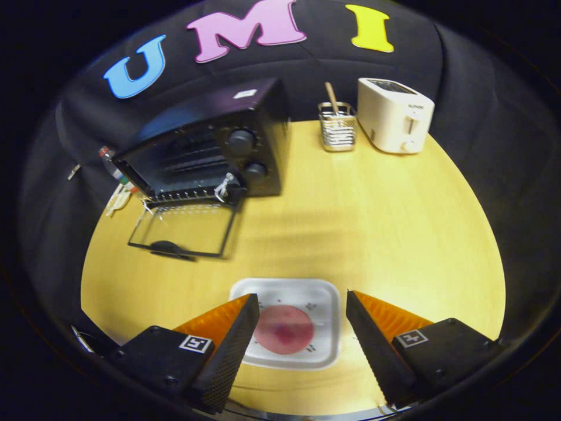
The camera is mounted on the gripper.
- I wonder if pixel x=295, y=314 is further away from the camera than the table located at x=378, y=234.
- no
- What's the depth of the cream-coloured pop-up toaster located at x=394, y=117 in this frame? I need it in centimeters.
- The cream-coloured pop-up toaster located at x=394, y=117 sits about 28.1 cm away.
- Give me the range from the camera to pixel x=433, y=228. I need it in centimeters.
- 24.4 cm, roughly.
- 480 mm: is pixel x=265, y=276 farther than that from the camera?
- no
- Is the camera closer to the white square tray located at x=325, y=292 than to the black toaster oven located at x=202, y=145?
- yes
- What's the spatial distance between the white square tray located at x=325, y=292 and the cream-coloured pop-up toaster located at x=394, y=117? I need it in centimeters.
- 37.7 cm or so.
